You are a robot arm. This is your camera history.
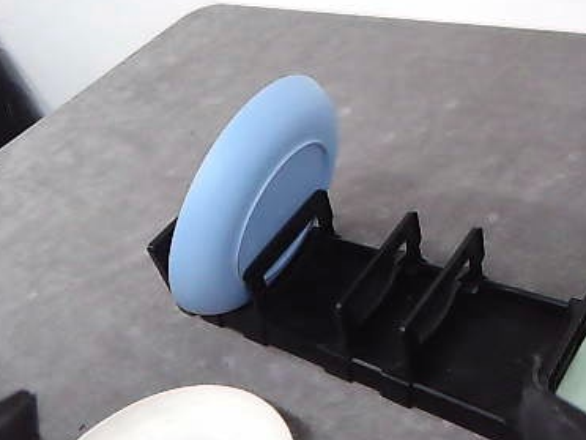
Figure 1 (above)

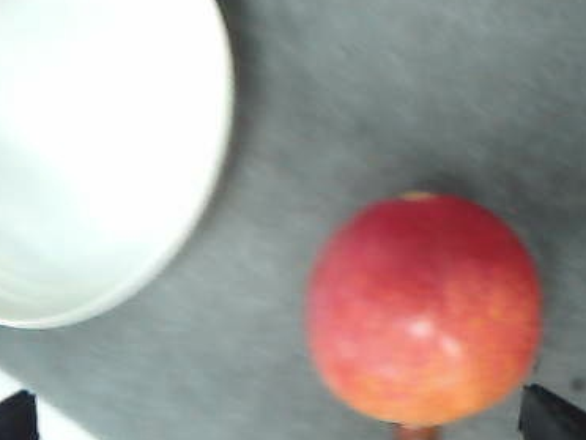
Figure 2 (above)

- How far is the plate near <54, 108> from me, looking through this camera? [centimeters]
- 36.4 cm
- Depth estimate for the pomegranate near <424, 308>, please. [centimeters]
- 21.5 cm
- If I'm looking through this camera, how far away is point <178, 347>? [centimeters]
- 32.5 cm
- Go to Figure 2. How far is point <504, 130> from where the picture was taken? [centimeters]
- 28.4 cm
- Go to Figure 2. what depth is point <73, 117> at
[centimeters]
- 35.9 cm
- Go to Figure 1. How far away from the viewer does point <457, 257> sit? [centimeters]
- 48.6 cm
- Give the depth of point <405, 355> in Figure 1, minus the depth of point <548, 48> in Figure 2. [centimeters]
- 18.7 cm
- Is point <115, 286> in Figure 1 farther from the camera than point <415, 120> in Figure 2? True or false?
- True
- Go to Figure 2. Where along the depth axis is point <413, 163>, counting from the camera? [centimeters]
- 29.5 cm
